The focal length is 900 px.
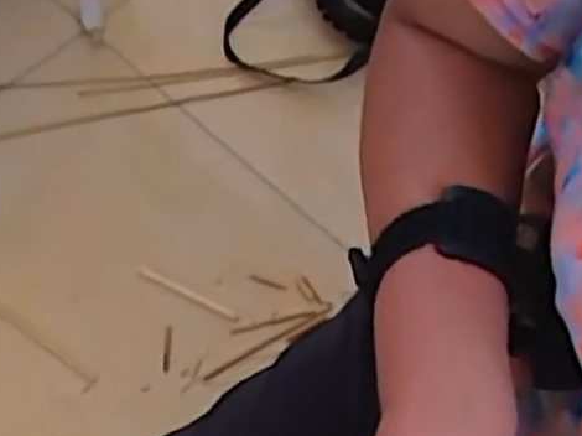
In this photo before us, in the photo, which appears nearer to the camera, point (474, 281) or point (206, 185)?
point (474, 281)

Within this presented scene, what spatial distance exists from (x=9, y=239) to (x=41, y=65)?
217 millimetres

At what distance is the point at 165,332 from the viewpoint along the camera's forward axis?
847 mm

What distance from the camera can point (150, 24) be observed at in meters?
1.065

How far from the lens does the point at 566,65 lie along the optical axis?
341 mm

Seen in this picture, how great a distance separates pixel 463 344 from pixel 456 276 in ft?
0.091

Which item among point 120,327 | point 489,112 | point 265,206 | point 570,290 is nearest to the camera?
point 570,290

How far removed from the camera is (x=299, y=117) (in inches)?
38.55

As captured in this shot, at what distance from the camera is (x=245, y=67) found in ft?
3.274

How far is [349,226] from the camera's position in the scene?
0.945 meters

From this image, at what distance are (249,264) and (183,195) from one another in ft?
0.362

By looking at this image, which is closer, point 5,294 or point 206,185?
point 5,294

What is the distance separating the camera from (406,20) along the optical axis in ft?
1.364

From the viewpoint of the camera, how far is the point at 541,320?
36.1cm

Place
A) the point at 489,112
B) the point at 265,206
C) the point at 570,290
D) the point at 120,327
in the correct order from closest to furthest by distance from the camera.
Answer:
the point at 570,290 < the point at 489,112 < the point at 120,327 < the point at 265,206

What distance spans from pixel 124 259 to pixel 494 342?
0.615 m

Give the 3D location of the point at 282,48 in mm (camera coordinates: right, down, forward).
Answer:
(-10, -187, 998)

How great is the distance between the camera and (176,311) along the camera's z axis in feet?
2.816

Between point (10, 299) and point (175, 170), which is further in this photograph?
point (175, 170)

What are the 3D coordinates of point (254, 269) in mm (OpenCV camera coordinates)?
(-36, 51, 885)

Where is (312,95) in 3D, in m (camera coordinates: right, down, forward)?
(0.023, -0.133, 0.988)

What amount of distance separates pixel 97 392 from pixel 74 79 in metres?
0.364

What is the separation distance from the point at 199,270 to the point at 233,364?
0.103 m
